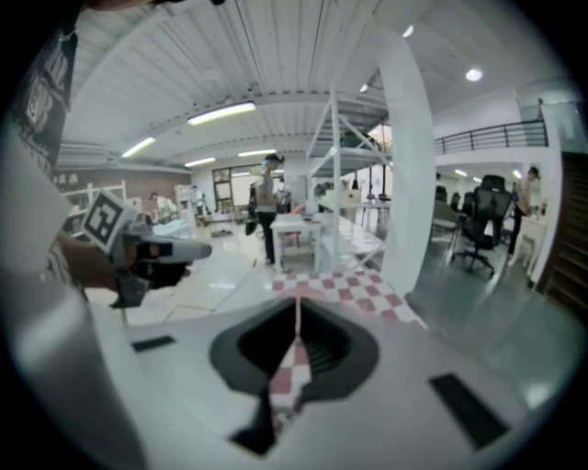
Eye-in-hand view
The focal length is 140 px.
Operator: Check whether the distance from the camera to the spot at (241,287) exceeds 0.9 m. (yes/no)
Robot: Yes
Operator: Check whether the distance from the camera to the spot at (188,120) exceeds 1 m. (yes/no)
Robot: Yes
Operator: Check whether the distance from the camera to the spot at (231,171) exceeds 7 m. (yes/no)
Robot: No
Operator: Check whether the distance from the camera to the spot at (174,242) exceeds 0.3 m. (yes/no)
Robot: No
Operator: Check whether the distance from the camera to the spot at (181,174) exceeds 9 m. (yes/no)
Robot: No
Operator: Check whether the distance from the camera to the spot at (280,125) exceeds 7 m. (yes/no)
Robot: No
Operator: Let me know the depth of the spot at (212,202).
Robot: 5.02 m
